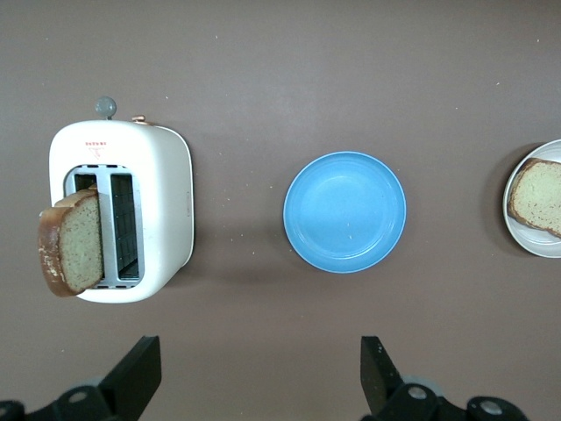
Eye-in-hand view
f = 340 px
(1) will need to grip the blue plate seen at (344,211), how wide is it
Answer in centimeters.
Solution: 20.1
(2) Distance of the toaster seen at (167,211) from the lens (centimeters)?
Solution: 42.2
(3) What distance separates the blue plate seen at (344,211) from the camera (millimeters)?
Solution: 563
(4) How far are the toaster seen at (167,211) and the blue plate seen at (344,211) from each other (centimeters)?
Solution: 28.3
